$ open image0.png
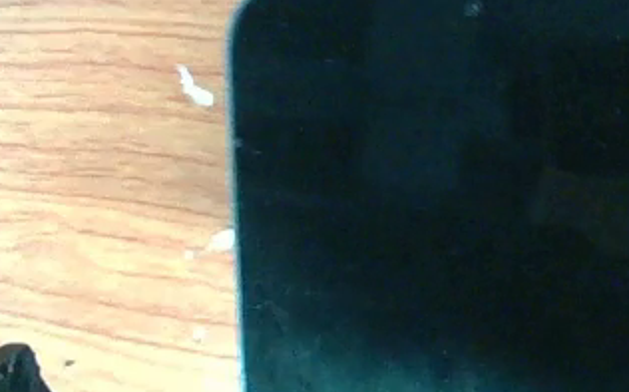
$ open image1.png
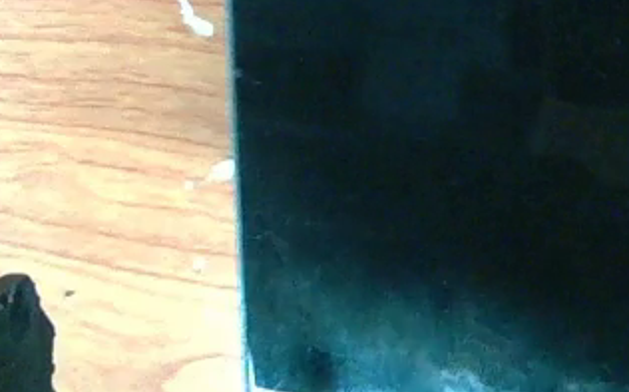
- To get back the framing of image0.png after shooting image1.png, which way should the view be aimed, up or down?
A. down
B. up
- B. up
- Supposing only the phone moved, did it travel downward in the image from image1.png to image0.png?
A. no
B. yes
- B. yes
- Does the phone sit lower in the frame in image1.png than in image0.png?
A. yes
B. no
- B. no
